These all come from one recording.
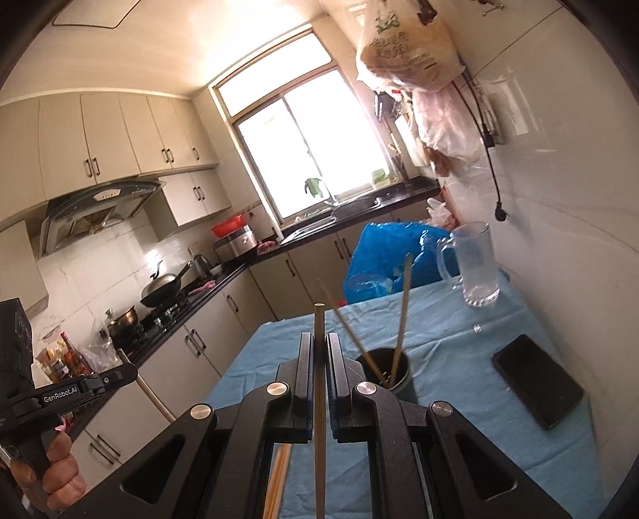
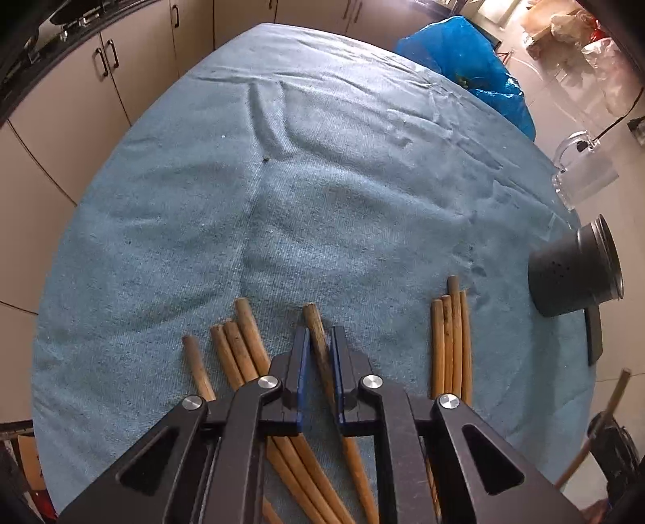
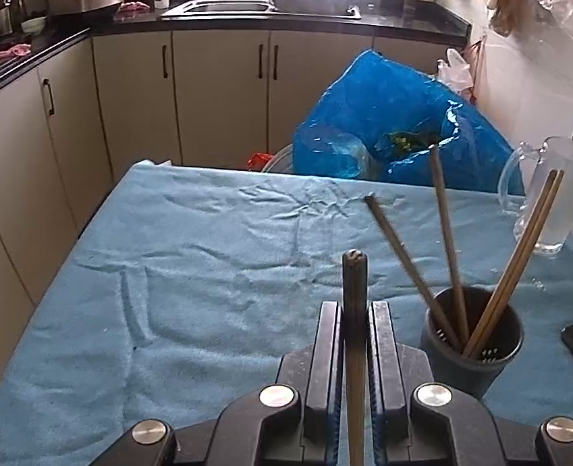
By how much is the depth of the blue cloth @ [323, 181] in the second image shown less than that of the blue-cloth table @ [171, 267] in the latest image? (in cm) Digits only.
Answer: 32
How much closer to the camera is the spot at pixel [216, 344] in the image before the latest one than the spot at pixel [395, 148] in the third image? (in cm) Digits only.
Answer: 75
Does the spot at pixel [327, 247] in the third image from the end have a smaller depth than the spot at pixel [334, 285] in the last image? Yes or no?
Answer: no
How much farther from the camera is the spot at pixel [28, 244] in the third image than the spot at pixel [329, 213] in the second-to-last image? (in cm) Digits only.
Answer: 103
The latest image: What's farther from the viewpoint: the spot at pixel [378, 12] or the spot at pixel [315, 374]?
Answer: spot at pixel [378, 12]
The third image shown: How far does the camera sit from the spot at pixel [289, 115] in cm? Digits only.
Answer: 153
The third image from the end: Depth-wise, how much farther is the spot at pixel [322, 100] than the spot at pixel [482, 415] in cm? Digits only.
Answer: 149
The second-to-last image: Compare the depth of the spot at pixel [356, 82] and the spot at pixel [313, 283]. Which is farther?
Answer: spot at pixel [356, 82]
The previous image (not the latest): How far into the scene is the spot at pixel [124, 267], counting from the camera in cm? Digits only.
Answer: 11
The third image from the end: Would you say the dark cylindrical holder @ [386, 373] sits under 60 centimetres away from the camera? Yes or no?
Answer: yes
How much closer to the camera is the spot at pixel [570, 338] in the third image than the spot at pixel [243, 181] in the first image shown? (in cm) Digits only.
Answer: 172
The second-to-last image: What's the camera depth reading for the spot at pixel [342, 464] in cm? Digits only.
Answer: 11
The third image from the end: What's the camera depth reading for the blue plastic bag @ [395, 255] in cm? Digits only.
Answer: 83
